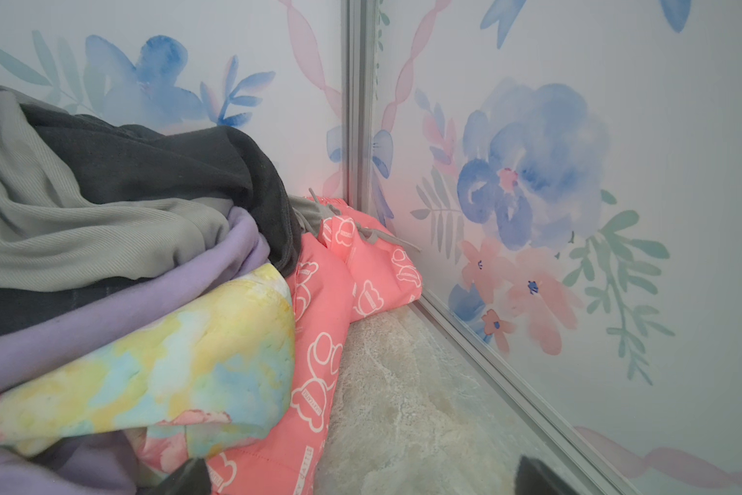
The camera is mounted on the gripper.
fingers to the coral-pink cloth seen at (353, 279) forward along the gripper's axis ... 22.7 cm
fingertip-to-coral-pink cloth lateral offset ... 0.6 cm to the left
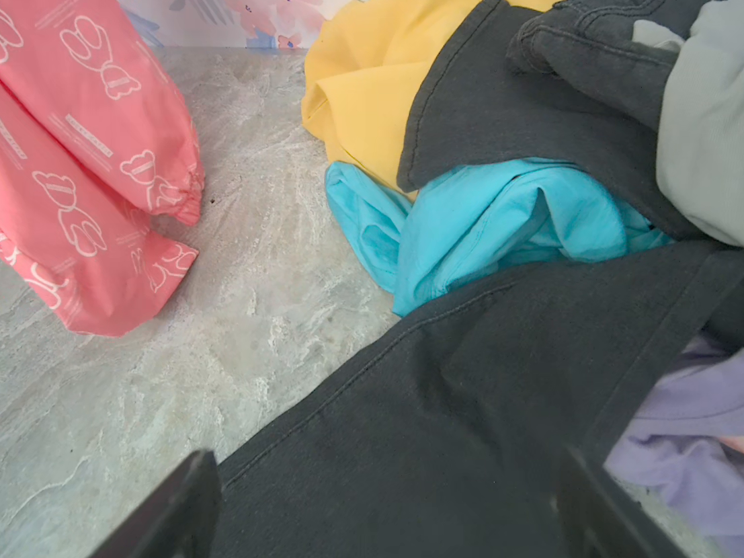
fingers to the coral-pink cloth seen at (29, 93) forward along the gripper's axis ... 27.8 cm
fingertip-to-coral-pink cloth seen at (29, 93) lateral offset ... 26.0 cm to the left
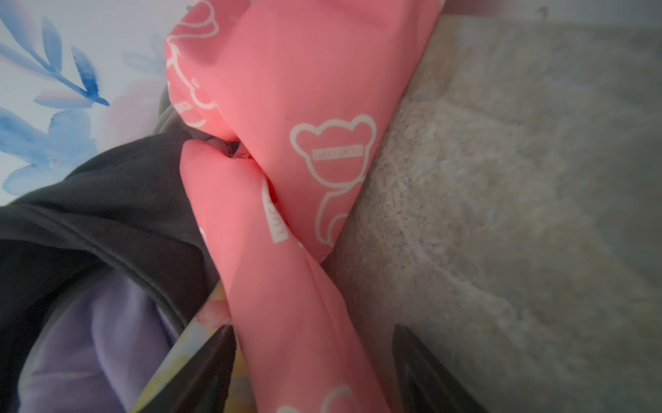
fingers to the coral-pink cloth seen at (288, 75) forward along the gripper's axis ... 3.5 cm
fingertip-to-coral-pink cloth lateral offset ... 0.8 cm to the left
